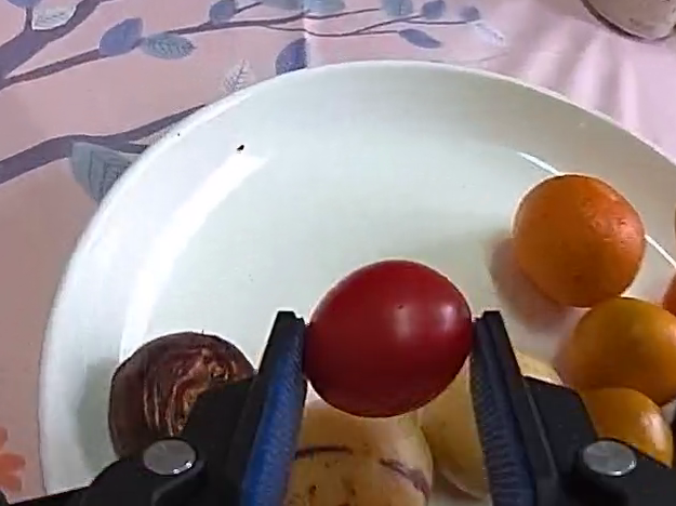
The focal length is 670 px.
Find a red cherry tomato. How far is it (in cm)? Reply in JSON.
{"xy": [386, 337], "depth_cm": 11.2}
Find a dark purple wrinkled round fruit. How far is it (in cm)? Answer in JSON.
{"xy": [158, 382], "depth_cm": 14.4}
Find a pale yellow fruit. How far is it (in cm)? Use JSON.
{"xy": [447, 421], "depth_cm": 15.7}
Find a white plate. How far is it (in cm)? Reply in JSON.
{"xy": [308, 176], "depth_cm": 22.8}
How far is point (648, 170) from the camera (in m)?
0.258
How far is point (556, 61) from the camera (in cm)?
34.8
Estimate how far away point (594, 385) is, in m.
0.187
